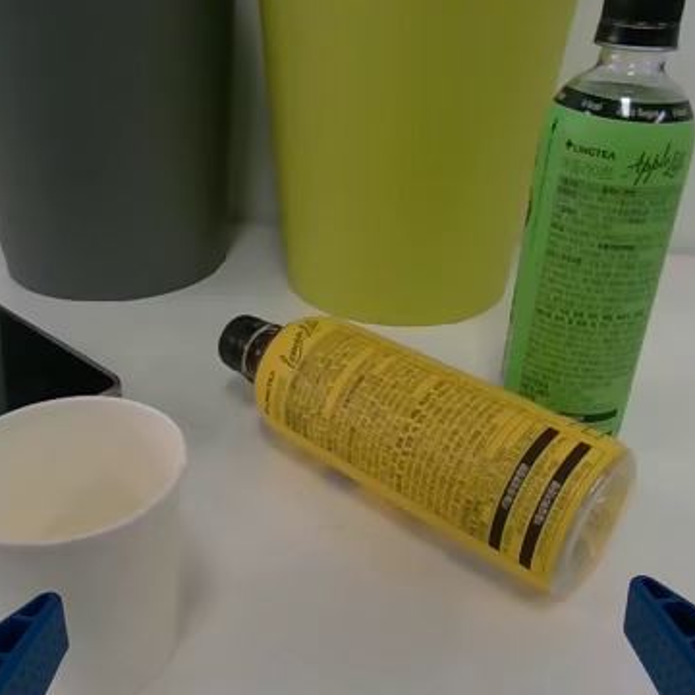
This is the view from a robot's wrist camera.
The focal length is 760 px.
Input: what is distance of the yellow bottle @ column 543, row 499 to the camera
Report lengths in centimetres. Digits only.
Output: 26.6
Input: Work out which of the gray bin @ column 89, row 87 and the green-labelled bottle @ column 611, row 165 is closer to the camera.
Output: green-labelled bottle
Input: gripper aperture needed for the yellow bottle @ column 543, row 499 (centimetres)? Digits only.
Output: 5.9
